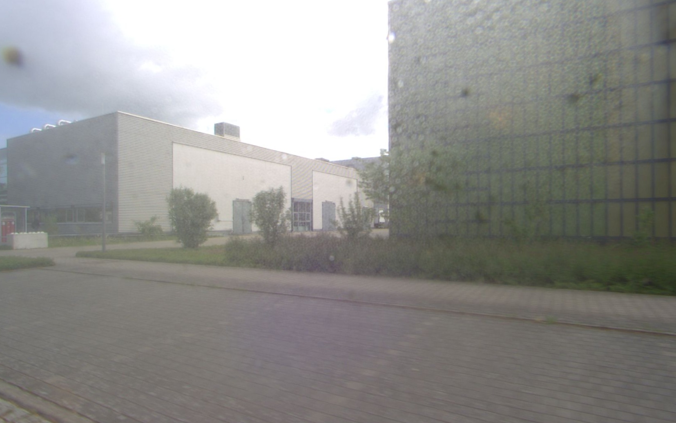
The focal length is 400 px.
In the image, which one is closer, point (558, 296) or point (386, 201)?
point (558, 296)

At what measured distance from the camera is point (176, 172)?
31.3 meters

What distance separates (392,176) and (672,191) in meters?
8.62

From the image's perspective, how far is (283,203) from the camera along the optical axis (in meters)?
14.7

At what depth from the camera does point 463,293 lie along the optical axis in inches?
295

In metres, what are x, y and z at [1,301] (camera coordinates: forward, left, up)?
(6.98, 6.14, -1.58)

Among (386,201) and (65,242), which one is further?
(65,242)

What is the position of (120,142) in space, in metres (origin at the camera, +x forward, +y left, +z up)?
(27.27, 15.16, 4.58)

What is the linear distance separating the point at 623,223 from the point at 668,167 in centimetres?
203

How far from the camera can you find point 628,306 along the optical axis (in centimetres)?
648

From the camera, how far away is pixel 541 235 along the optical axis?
14094mm

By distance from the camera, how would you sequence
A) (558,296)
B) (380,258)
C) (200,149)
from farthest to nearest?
1. (200,149)
2. (380,258)
3. (558,296)

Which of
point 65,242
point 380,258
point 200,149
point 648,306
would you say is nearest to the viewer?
point 648,306

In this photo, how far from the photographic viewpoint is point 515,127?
15.1 meters

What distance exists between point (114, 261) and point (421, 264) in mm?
10432

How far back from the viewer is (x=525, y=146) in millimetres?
14942

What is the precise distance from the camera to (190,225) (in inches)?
710

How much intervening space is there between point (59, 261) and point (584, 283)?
1552 cm

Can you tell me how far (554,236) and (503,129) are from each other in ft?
13.6

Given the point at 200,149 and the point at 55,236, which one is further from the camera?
the point at 200,149

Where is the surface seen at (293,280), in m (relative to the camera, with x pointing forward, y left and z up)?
(9.22, 1.05, -1.53)

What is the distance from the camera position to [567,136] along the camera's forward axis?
1430 centimetres

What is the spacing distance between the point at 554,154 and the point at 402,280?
8823 mm
